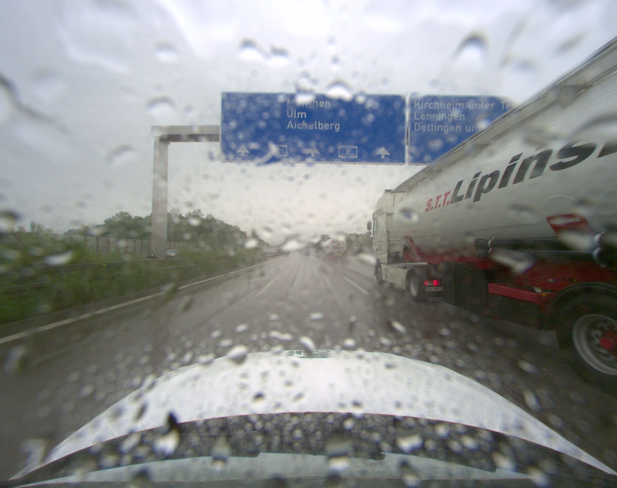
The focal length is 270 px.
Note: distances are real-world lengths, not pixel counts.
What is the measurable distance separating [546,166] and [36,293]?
406 inches

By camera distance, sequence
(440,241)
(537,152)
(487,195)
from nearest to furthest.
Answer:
1. (537,152)
2. (487,195)
3. (440,241)

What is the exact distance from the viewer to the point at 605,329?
2.83 m

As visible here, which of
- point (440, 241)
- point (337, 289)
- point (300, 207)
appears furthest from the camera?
point (337, 289)

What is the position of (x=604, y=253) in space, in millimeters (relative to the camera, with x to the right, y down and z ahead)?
(3181, 101, 2963)

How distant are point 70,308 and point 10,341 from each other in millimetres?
2838

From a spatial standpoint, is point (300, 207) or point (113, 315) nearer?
point (113, 315)

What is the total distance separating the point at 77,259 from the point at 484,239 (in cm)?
1108

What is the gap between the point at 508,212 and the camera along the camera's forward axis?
4.19 metres

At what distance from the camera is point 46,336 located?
6505mm

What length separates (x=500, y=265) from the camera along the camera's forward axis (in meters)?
5.08

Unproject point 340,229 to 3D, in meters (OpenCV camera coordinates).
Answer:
(4.16, -1.96, 36.07)

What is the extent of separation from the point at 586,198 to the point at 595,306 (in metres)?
1.15

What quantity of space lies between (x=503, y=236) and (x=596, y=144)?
6.21ft

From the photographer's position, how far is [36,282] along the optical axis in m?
6.77

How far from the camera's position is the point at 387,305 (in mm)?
7337

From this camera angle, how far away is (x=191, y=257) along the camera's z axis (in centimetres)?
1599

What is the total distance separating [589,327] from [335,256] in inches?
1303

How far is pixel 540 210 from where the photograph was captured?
365cm

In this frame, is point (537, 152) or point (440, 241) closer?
point (537, 152)

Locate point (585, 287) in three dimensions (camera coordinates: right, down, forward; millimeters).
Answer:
(3554, 552, 3527)

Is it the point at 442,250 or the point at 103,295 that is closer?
the point at 442,250

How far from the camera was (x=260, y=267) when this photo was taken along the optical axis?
36.2 metres
